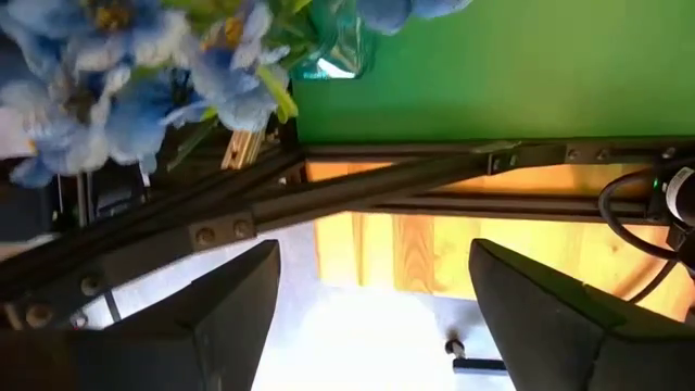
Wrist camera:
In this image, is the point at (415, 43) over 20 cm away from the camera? yes
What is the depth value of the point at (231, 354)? 6.9 cm or so.
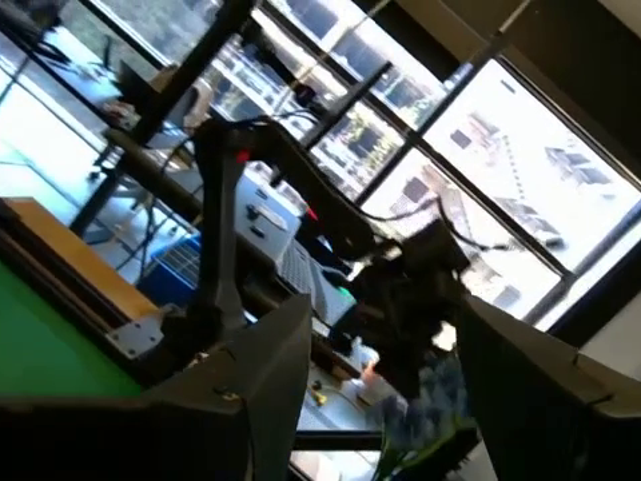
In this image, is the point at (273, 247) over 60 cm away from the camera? yes
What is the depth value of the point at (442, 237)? 49.7 cm or so.
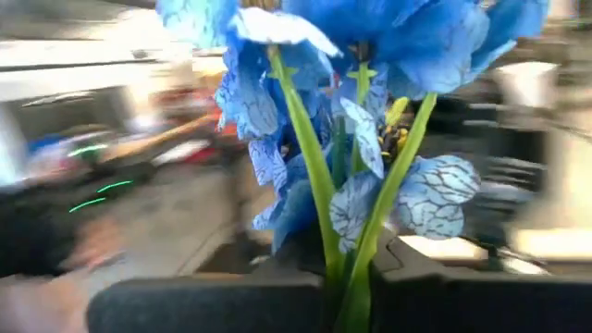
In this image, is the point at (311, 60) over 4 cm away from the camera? yes
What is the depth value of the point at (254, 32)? 7.9 cm or so.
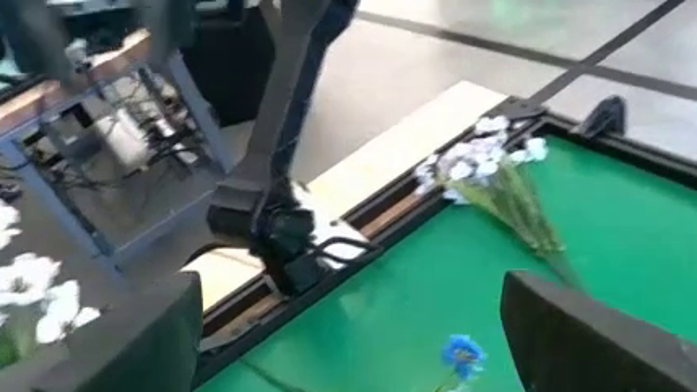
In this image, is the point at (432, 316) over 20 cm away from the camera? yes
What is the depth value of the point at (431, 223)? 63.2 cm or so.
